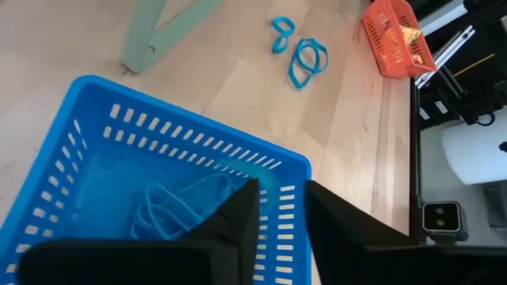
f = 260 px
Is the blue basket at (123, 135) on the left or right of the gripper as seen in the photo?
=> left
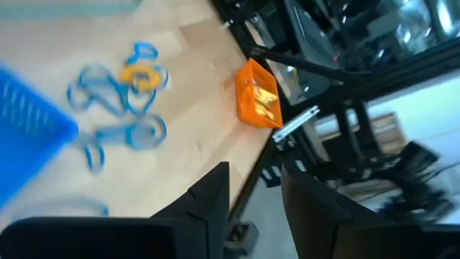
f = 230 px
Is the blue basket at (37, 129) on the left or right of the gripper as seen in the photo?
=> left
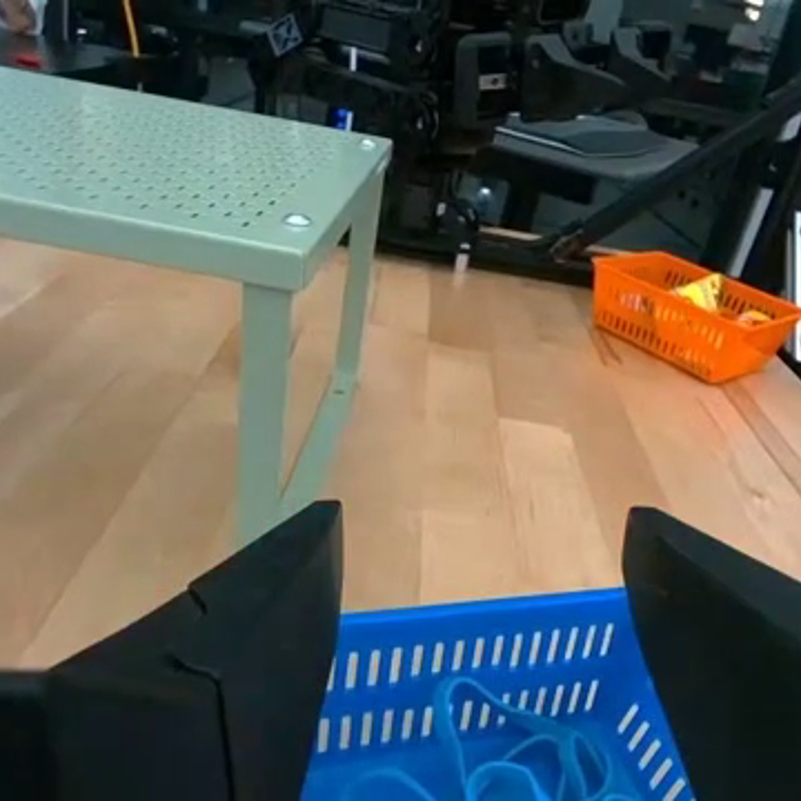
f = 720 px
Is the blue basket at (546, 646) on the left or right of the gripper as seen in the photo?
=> right
